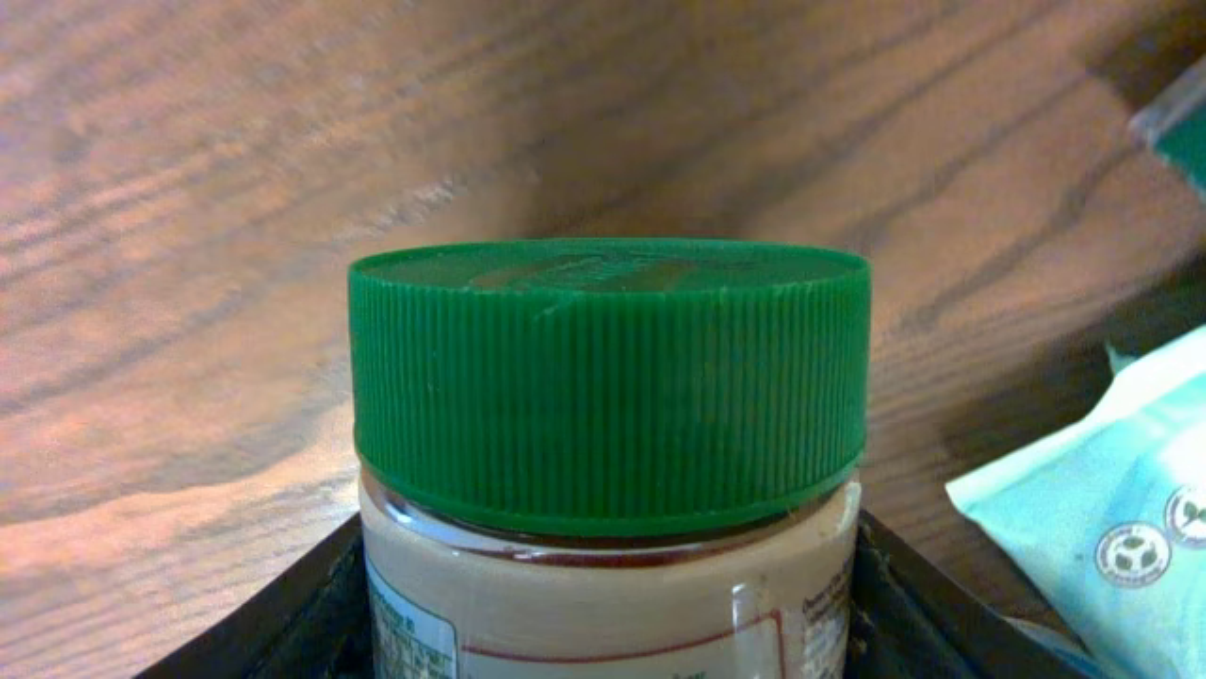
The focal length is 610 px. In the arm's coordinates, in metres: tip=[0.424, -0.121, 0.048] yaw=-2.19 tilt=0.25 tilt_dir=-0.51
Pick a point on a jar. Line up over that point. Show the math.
Jar: at (609, 385)
Spot straight below the gripper: (604, 440)
Gap right in the picture ≈ 0.003 m
Gap up in the picture ≈ 0.038 m
Picture right, in the arm's axes = (cos(yaw), sin(yaw)) = (cos(-2.19), sin(-2.19)) = (-0.580, -0.814)
Picture up, in the arm's axes = (-sin(yaw), cos(yaw)) = (0.814, -0.580)
Move = gap right × picture right + gap up × picture up = 0.003 × (-0.580, -0.814) + 0.038 × (0.814, -0.580) = (0.029, -0.024) m
Target = tip + move = (0.424, -0.121) + (0.029, -0.024) = (0.453, -0.145) m
Distance to move = √(0.029² + (-0.024)²) = 0.038 m
Lined up already (within 0.02 m)? 0.038 ≥ 0.02, so no
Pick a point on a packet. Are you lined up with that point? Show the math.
Packet: at (1086, 502)
Spot straight below the gripper: (604, 440)
Gap right in the picture ≈ 0.105 m
Gap up in the picture ≈ -0.005 m
Picture right, in the arm's axes = (cos(yaw), sin(yaw)) = (cos(-2.19), sin(-2.19)) = (-0.580, -0.814)
Picture up, in the arm's axes = (-sin(yaw), cos(yaw)) = (0.814, -0.580)
Move = gap right × picture right + gap up × picture up = 0.105 × (-0.580, -0.814) + (-0.005) × (0.814, -0.580) = (-0.065, -0.083) m
Target = tip + move = (0.424, -0.121) + (-0.065, -0.083) = (0.359, -0.204) m
Distance to move = √((-0.065)² + (-0.083)²) = 0.105 m
Lined up (within 0.02 m)? 0.105 ≥ 0.02, so no
